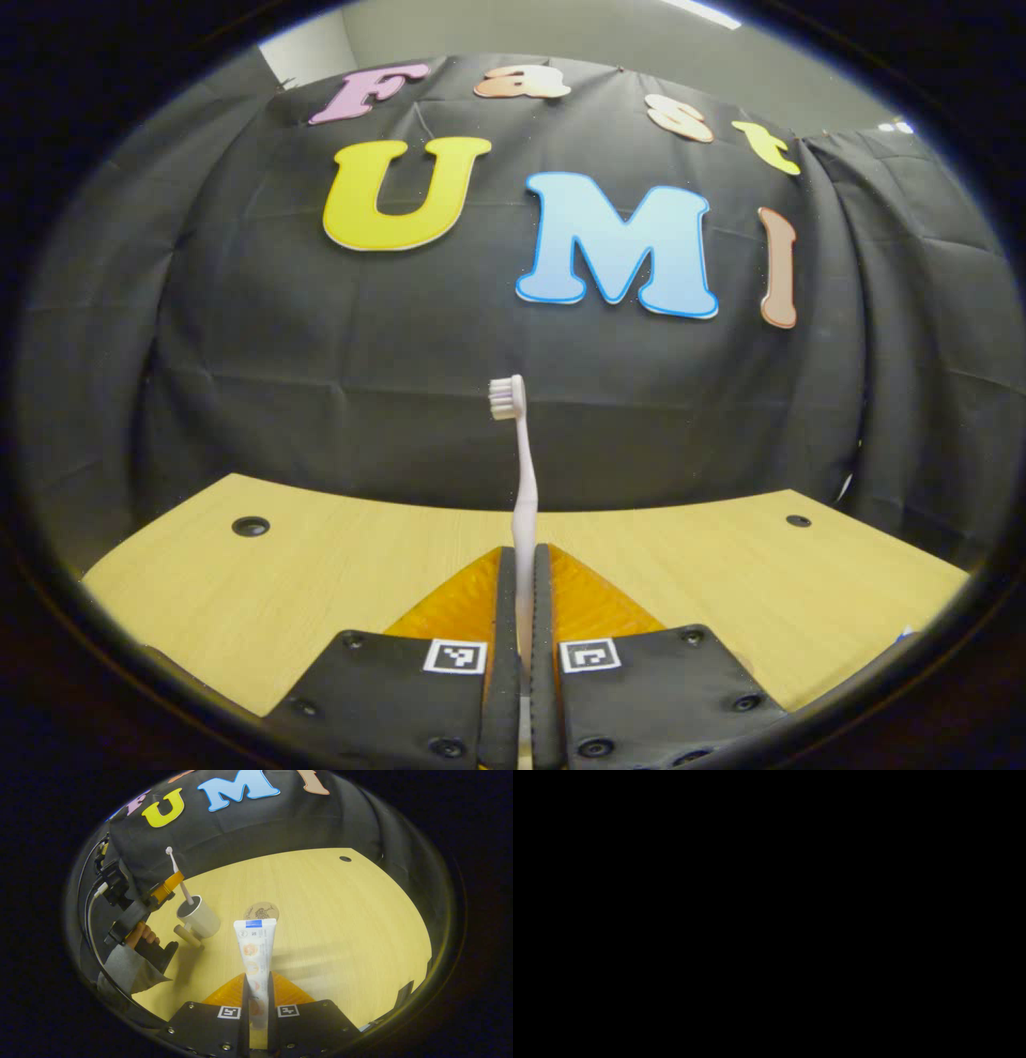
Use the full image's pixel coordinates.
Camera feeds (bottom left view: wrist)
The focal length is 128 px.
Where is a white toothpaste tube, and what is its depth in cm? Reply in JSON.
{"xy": [255, 946], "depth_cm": 11.2}
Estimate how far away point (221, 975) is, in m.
0.241
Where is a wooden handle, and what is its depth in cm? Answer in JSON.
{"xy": [187, 936], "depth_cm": 23.7}
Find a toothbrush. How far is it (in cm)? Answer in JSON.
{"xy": [185, 892], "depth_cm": 25.4}
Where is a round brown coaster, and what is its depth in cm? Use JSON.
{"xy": [261, 911], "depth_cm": 33.5}
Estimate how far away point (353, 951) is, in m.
0.200
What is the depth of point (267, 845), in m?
0.548
